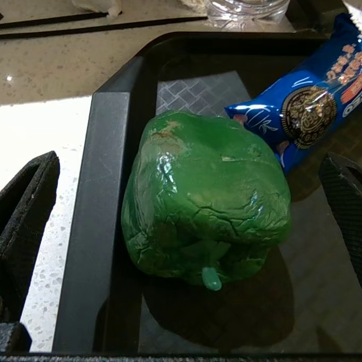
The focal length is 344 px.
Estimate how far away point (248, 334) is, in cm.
19.0
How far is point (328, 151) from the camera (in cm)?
23.3
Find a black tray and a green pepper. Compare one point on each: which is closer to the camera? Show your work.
Black tray: at (98, 192), depth ≈ 19.7 cm
Green pepper: at (204, 202), depth ≈ 14.2 cm
Depths: 14.2 < 19.7
Closer to the camera: green pepper
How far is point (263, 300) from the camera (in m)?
0.20
